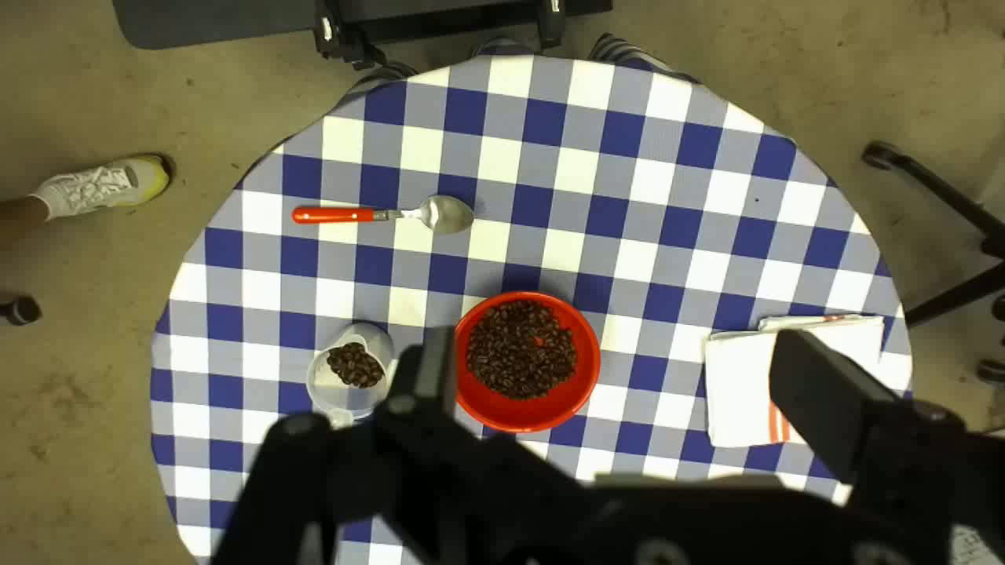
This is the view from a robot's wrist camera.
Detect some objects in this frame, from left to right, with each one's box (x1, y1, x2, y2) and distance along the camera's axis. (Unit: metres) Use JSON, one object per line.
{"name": "white sneaker", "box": [31, 155, 170, 220], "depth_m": 1.259}
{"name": "spoon with red handle", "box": [292, 195, 474, 234], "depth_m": 0.595}
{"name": "clear plastic cup", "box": [306, 323, 397, 428], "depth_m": 0.669}
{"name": "red bowl", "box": [455, 291, 601, 433], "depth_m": 0.635}
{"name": "coffee bean", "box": [466, 301, 576, 399], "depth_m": 0.643}
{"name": "white folded towel", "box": [705, 315, 883, 447], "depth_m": 0.674}

